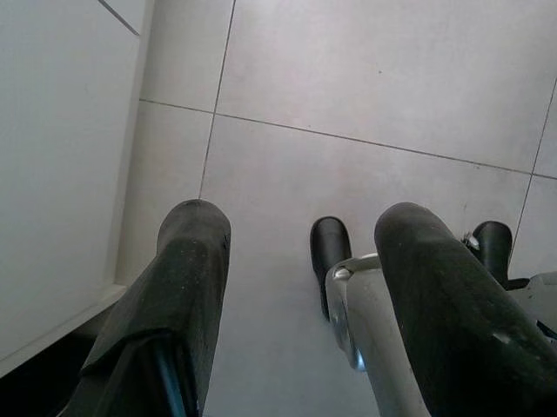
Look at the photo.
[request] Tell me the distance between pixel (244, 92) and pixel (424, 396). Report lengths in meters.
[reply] 0.614
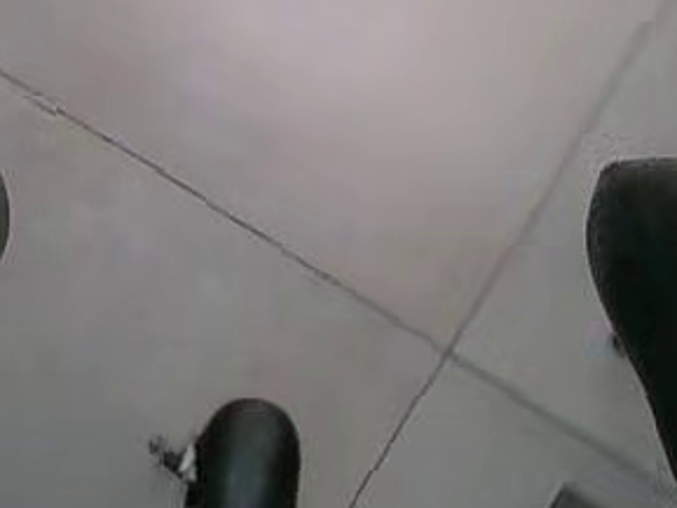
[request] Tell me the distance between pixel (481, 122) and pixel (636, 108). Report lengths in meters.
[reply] 0.099
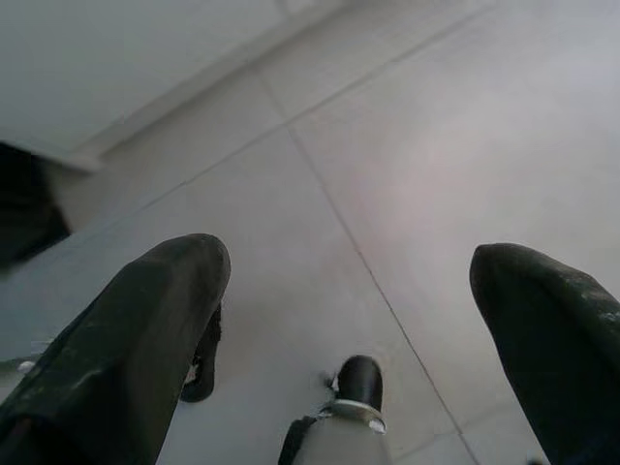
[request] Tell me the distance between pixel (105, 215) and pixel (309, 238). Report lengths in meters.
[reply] 0.442
